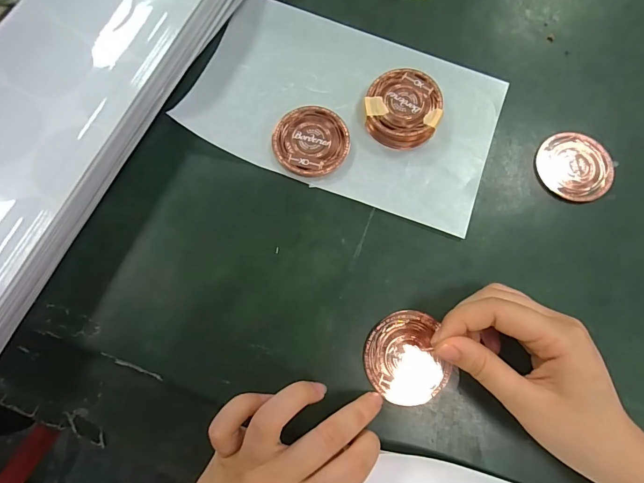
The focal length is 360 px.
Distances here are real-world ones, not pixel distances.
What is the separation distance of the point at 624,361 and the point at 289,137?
12.03 inches

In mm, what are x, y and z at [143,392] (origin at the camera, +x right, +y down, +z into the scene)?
(-126, 107, 260)

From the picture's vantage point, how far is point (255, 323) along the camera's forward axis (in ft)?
0.867

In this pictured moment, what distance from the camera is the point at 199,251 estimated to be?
27.6 cm

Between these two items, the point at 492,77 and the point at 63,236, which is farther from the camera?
the point at 492,77

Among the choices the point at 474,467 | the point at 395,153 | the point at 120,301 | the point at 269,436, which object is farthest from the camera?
the point at 395,153

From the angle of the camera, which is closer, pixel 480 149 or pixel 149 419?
pixel 149 419

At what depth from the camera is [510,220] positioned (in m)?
0.284

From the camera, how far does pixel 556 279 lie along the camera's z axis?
276 millimetres

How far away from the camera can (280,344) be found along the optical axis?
0.261m

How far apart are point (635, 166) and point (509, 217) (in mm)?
119

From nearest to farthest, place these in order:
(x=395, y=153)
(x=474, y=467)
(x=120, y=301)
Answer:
(x=474, y=467) < (x=120, y=301) < (x=395, y=153)

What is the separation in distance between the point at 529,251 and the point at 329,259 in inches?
6.18

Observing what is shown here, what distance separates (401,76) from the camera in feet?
0.956

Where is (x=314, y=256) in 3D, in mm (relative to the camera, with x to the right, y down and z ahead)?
(-5, 11, 276)

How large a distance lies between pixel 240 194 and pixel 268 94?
95 millimetres

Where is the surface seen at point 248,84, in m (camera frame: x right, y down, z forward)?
(-0.063, -0.135, 0.312)

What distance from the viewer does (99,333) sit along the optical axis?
0.866 feet

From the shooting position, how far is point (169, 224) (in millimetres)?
281

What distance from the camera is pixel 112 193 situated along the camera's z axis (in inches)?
11.32

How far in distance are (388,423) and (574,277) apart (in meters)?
0.181

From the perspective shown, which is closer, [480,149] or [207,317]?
[207,317]

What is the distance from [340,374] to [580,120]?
29.4cm
